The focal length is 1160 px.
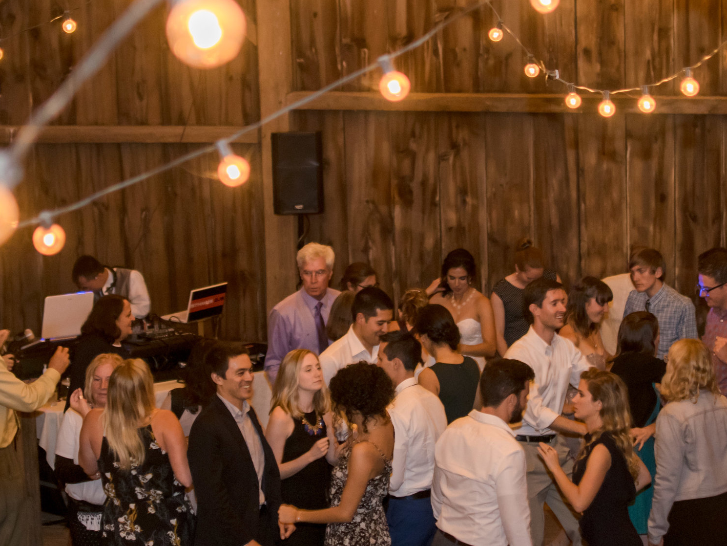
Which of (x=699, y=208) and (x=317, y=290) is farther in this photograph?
(x=699, y=208)

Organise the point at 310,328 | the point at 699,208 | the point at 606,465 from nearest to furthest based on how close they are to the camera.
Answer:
the point at 606,465 → the point at 310,328 → the point at 699,208

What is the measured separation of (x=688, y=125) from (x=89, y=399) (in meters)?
4.69

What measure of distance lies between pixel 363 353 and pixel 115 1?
4.56 metres

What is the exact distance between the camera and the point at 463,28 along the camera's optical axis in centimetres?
791

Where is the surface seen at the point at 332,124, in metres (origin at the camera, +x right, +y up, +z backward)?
(-0.22, 1.04, -8.15)

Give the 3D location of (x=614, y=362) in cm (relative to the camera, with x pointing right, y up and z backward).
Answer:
(106, -38, -489)

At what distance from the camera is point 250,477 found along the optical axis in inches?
161

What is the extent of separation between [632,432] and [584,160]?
11.9 feet

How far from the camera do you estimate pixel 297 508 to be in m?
4.38

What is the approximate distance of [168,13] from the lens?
850cm

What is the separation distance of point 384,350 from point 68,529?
2.20m

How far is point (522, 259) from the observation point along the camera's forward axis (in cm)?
635

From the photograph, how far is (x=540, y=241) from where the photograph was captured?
26.2 ft

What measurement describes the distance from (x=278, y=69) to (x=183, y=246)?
61.1 inches

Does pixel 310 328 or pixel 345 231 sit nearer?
pixel 310 328

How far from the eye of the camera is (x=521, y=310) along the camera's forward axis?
649 cm

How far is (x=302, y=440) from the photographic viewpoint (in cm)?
442

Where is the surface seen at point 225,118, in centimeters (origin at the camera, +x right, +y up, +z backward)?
(-101, 114, -851)

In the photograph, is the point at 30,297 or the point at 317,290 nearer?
the point at 317,290

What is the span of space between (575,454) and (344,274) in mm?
1900

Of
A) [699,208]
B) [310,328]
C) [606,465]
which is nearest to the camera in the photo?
[606,465]

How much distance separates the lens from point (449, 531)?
157 inches
